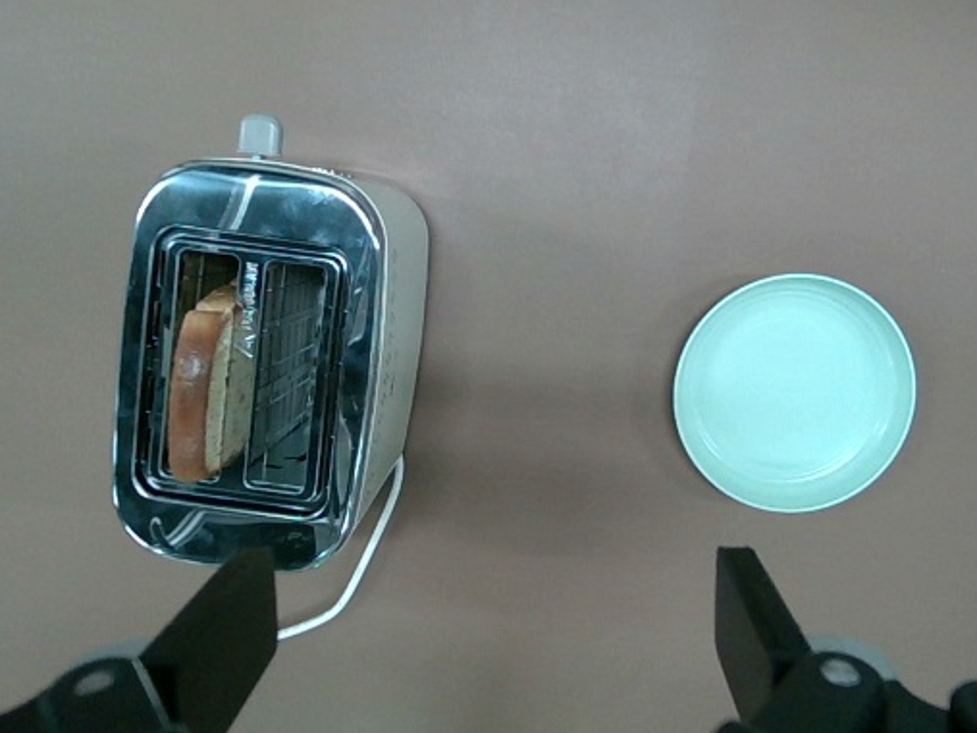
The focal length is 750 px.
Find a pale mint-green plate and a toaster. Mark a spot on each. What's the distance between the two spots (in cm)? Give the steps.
Pale mint-green plate: pixel (794, 392), depth ~ 62.4 cm
Toaster: pixel (315, 253), depth ~ 43.6 cm
Offset across the image ~ 36.0 cm
Depth offset = 62.4 - 43.6 = 18.8 cm
Straight-line distance = sqrt(offset across the image**2 + depth offset**2) = sqrt(36.0**2 + 18.8**2) = 40.6 cm
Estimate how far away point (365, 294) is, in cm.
44.3
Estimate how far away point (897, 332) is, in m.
0.605
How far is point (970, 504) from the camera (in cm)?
63.8
